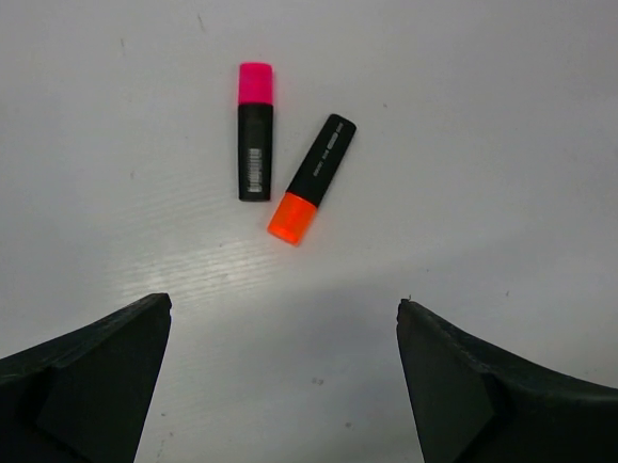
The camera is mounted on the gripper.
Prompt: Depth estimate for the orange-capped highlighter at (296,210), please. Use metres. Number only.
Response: 0.308

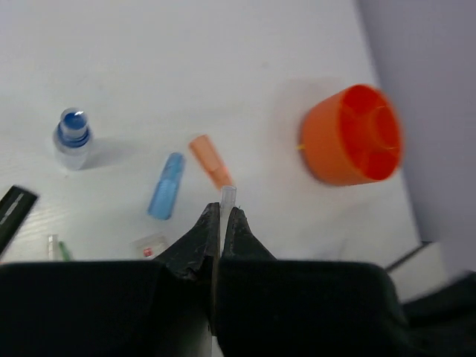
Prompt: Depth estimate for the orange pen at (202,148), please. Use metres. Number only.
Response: 0.382

